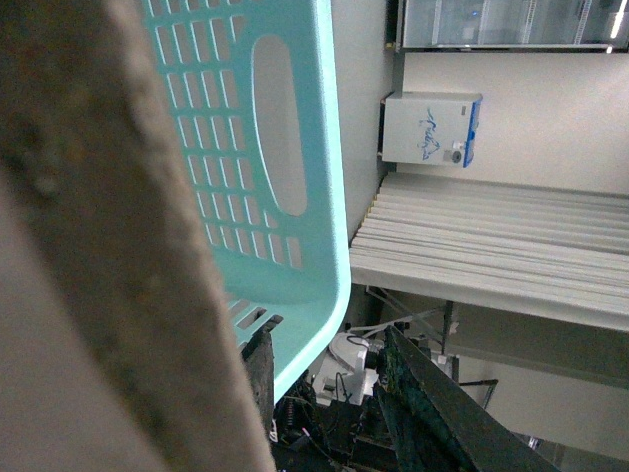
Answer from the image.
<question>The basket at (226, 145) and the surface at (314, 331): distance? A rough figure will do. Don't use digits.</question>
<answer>Thirteen centimetres.</answer>
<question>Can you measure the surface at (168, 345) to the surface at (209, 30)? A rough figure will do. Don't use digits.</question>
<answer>Twenty-two centimetres.</answer>
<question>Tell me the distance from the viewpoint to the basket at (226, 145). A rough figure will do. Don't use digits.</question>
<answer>Twenty-six centimetres.</answer>
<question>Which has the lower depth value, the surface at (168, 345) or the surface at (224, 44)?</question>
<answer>The surface at (168, 345).</answer>
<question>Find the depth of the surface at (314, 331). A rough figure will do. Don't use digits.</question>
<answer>Twenty-six centimetres.</answer>
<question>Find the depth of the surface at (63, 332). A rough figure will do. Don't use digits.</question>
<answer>Six centimetres.</answer>
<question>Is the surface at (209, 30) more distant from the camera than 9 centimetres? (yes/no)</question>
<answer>Yes.</answer>
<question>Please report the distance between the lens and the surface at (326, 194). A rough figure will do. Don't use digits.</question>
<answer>Twenty-four centimetres.</answer>
